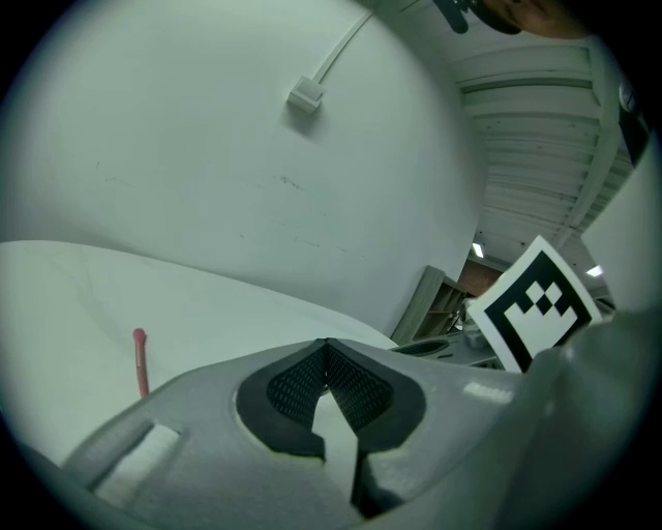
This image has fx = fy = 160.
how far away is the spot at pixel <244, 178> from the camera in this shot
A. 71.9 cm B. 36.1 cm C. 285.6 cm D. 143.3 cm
B
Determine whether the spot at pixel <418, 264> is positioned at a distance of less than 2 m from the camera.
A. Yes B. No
A
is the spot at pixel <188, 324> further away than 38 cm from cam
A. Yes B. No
B
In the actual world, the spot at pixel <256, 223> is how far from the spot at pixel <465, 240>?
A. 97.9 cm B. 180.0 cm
B
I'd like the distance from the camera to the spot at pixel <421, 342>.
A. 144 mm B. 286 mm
A
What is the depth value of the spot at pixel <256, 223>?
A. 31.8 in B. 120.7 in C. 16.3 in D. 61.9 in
C
